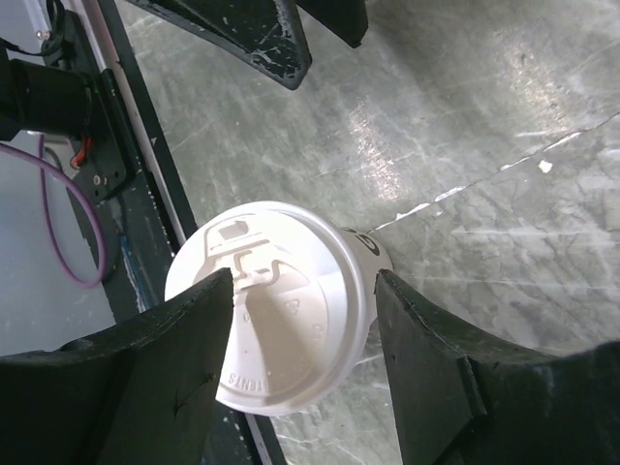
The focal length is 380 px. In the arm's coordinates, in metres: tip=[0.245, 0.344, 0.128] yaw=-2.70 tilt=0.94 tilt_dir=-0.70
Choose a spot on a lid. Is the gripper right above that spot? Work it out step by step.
Lid: at (276, 334)
Going straight down, the gripper lands at: (303, 277)
Offset right in the picture ≈ -0.008 m
Offset up in the picture ≈ -0.022 m
Picture right, in the arm's axes = (cos(yaw), sin(yaw)) = (cos(-2.70), sin(-2.70)) = (-0.904, -0.427)
Picture up, in the arm's axes = (-sin(yaw), cos(yaw)) = (0.427, -0.904)
Move = offset right * picture right + offset up * picture up = -0.008 * (-0.904, -0.427) + (-0.022) * (0.427, -0.904) = (-0.002, 0.023) m
New position = tip + move = (0.245, 0.344) + (-0.002, 0.023) = (0.243, 0.367) m
Distance to move = sqrt((-0.002)^2 + 0.023^2) = 0.023 m
Lined up (within 0.02 m)? 0.023 >= 0.02, so no
